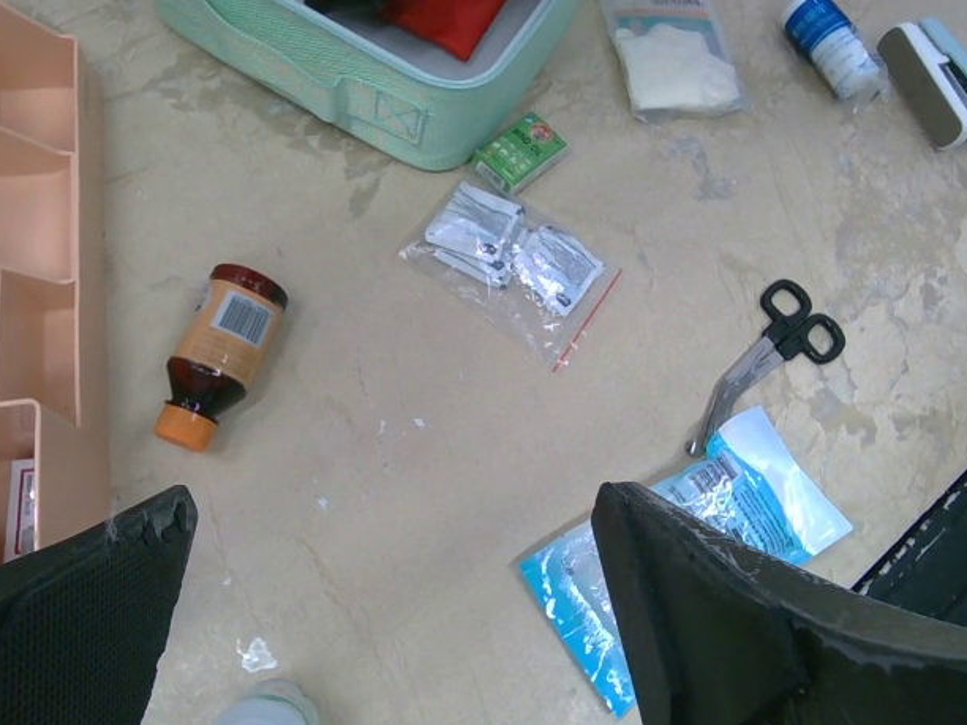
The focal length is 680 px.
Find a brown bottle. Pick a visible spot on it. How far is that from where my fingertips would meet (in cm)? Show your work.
Where the fingertips would meet: pixel (407, 500), depth ~ 14.8 cm
Brown bottle: pixel (225, 340), depth ~ 35.1 cm
Ahead = object depth - fingertip depth = 35.1 - 14.8 = 20.3 cm
Right of the fingertips ~ -10.5 cm
Down from the fingertips ~ -4.8 cm
Straight-line distance = sqrt(ahead**2 + right**2 + down**2) = sqrt(20.3**2 + (-10.5)**2 + (-4.8)**2) = 23.4 cm
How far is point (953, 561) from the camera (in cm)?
40.7
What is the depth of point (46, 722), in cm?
9.3
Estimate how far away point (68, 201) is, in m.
0.38
